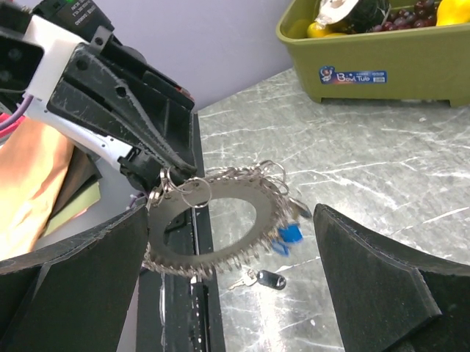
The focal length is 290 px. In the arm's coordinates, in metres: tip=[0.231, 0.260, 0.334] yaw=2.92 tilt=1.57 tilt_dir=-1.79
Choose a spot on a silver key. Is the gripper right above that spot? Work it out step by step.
Silver key: pixel (248, 280)
Where the gripper would land: (326, 333)
Gap right in the image: about -0.109 m
Gap up in the image: about 0.084 m
Image right, in the arm's axes = (cos(yaw), sin(yaw)) = (cos(2.92), sin(2.92)) = (-0.976, 0.220)
Image up, in the arm's axes = (-sin(yaw), cos(yaw)) = (-0.220, -0.976)
Move = gap right * image right + gap up * image up = -0.109 * (-0.976, 0.220) + 0.084 * (-0.220, -0.976) = (0.088, -0.106) m
Goal = tip + move = (0.231, 0.260) + (0.088, -0.106) = (0.319, 0.154) m
Length of the move = sqrt(0.088^2 + (-0.106)^2) = 0.138 m
Lined up (within 0.02 m)? 0.138 >= 0.02, so no
